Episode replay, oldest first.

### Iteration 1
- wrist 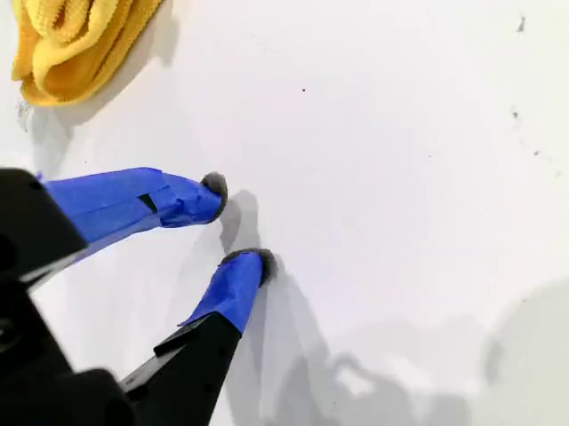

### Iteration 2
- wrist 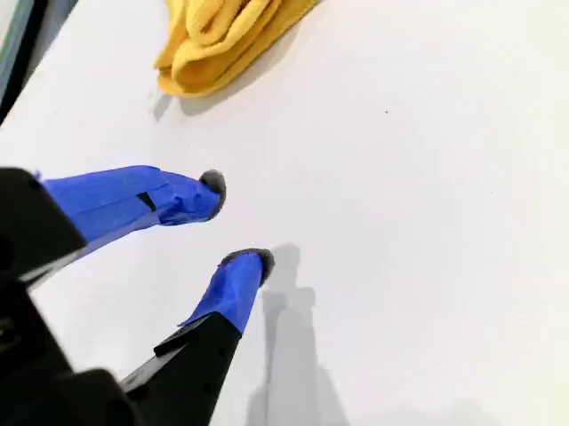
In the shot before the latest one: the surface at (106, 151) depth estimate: 0.231 meters
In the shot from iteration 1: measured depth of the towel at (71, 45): 0.196 meters
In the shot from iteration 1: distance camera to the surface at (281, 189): 0.149 meters
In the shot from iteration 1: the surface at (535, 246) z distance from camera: 0.101 meters
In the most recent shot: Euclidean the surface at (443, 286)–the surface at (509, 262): 0.020 meters
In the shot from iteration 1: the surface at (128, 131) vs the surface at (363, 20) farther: the surface at (128, 131)
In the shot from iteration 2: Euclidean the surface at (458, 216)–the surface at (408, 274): 0.025 meters
